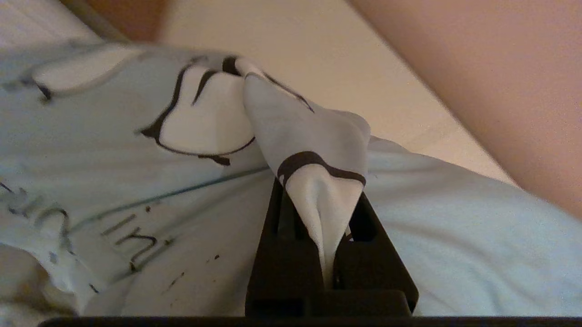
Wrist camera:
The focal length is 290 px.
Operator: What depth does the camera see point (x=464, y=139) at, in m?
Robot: 0.55m
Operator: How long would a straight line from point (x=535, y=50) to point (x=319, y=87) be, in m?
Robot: 0.38m
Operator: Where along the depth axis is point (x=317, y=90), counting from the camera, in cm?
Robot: 62cm
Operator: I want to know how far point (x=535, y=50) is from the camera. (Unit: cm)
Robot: 49cm
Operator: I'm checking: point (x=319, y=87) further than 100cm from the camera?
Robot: no
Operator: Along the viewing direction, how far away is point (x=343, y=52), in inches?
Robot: 22in
